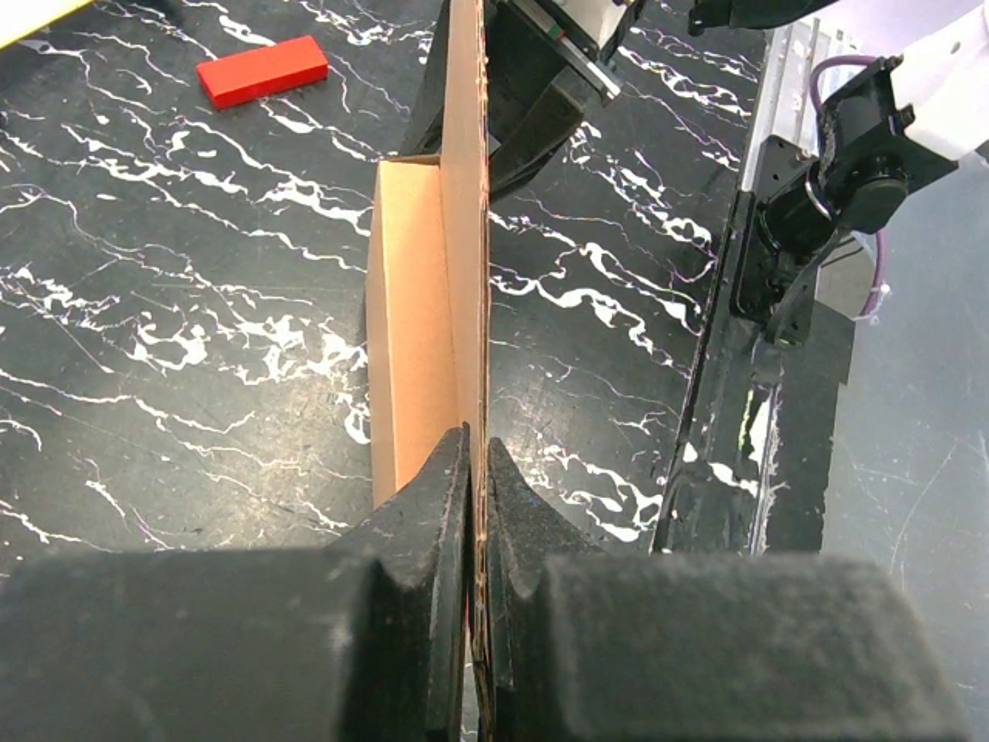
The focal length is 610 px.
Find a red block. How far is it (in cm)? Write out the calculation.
Location: (266, 70)
Endpoints: (205, 88), (323, 55)
Apparent span = √((323 - 205)² + (88 - 55)²) = 123 px
Real span ≈ 8.7 cm
Depth = focal length · real span / apparent span = 610 · 8.7 / 123 = 43.1 cm
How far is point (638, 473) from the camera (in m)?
0.414
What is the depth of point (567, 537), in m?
0.087
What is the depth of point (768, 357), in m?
0.476
